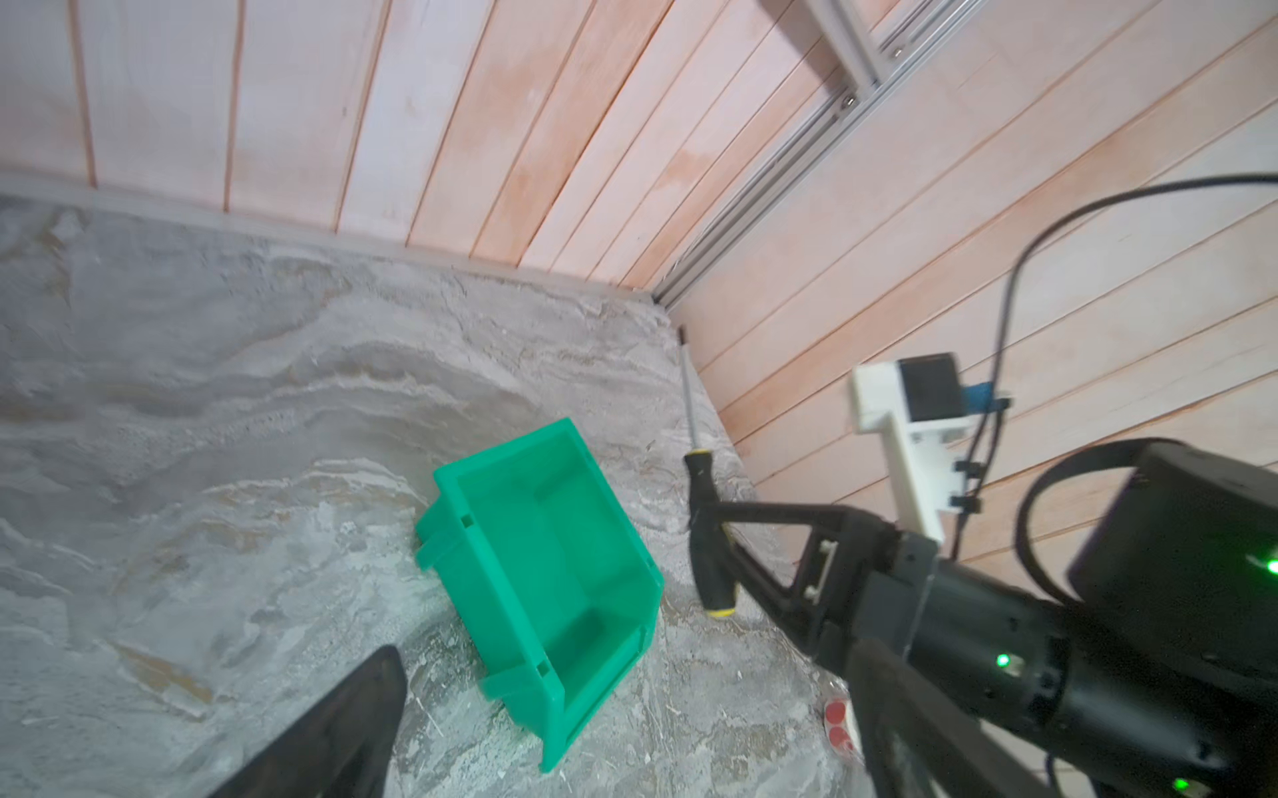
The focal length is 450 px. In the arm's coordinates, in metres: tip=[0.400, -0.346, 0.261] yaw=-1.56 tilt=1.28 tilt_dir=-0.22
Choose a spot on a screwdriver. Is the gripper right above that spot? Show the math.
Screwdriver: at (707, 536)
Where the gripper would land: (355, 776)
Offset right in the image ≈ 0.098 m
Offset up in the image ≈ 0.083 m
Image right, in the arm's axes = (cos(yaw), sin(yaw)) = (cos(-1.56), sin(-1.56)) = (0.011, -1.000)
Image up, in the arm's axes = (-sin(yaw), cos(yaw)) = (1.000, 0.011)
Move = offset right × image right + offset up × image up = 0.098 × (0.011, -1.000) + 0.083 × (1.000, 0.011) = (0.084, -0.097) m
Goal = tip + move = (0.400, -0.346) + (0.084, -0.097) = (0.484, -0.443) m
Distance to move = √(0.084² + (-0.097)²) = 0.128 m
Lined up (within 0.02 m)? 0.128 ≥ 0.02, so no
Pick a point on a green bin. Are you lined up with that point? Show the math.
Green bin: at (534, 550)
Where the gripper would land: (355, 776)
Offset right in the image ≈ 0.085 m
Offset up in the image ≈ 0.141 m
Image right, in the arm's axes = (cos(yaw), sin(yaw)) = (cos(-1.56), sin(-1.56)) = (0.011, -1.000)
Image up, in the arm's axes = (-sin(yaw), cos(yaw)) = (1.000, 0.011)
Move = offset right × image right + offset up × image up = 0.085 × (0.011, -1.000) + 0.141 × (1.000, 0.011) = (0.142, -0.083) m
Goal = tip + move = (0.400, -0.346) + (0.142, -0.083) = (0.542, -0.429) m
Distance to move = √(0.142² + (-0.083)²) = 0.164 m
Lined up (within 0.02 m)? 0.164 ≥ 0.02, so no
